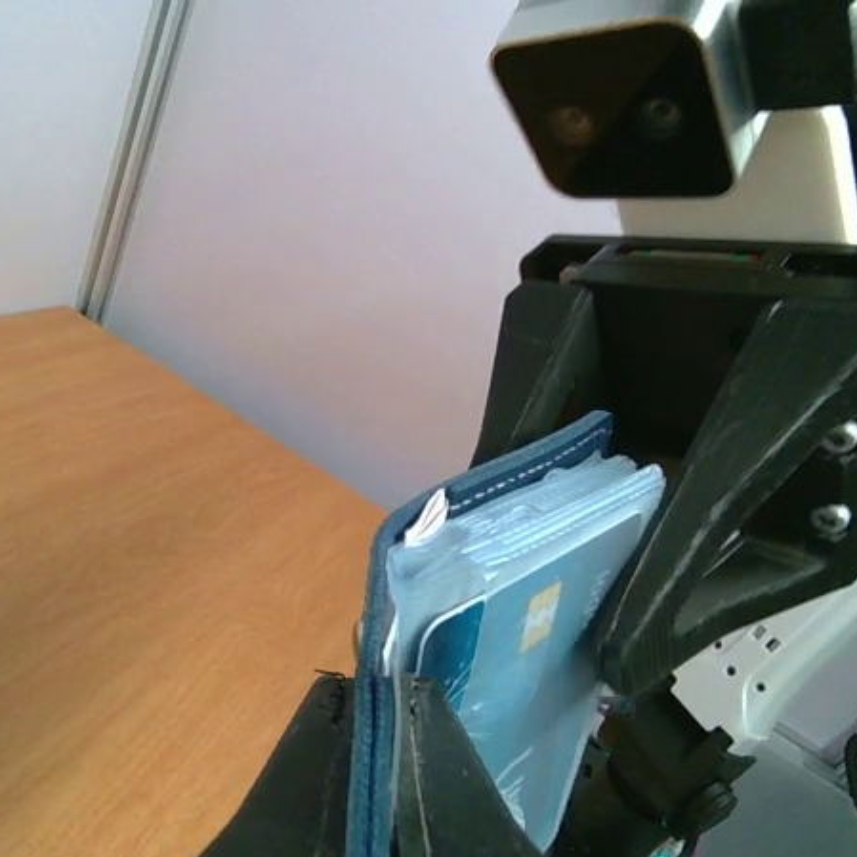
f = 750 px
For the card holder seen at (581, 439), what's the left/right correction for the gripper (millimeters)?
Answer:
Right 38 millimeters.
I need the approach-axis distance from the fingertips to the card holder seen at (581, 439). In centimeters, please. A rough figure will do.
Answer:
About 6 centimeters.
